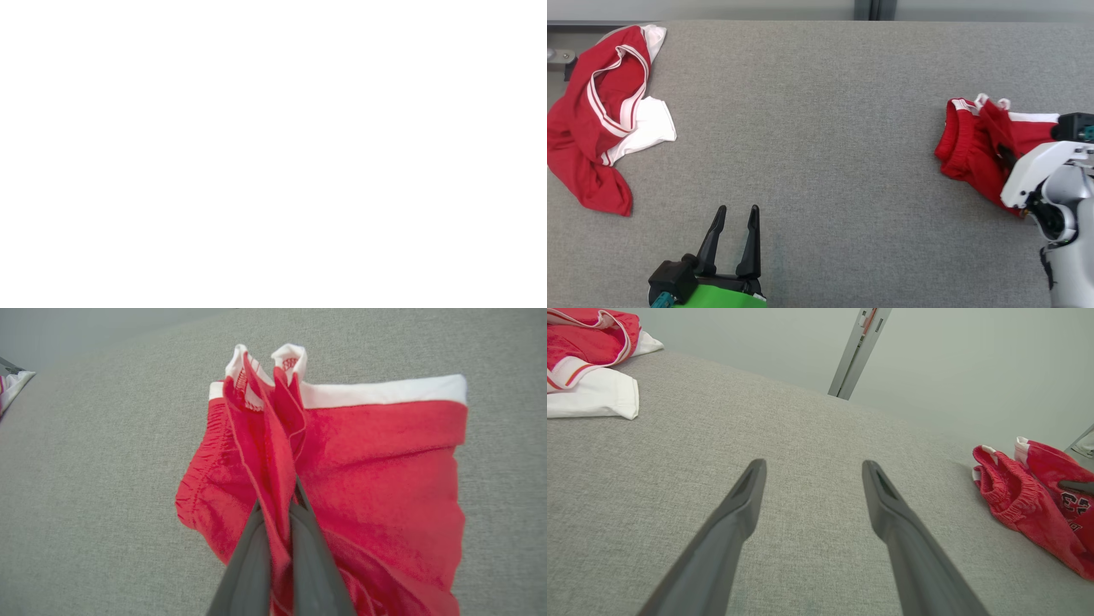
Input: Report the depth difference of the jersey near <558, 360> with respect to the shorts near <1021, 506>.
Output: I'd say -7.1 cm.
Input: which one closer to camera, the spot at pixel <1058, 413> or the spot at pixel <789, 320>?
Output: Closer: the spot at pixel <789, 320>
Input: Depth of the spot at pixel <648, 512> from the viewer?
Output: I'd estimate 16.6 cm.
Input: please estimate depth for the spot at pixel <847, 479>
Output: It's 26.3 cm away.
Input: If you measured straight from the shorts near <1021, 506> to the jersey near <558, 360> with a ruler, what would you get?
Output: Just about 53.4 cm.
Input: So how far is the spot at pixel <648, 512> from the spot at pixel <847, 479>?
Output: About 18.5 cm apart.
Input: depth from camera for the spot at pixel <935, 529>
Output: I'd estimate 25.6 cm.
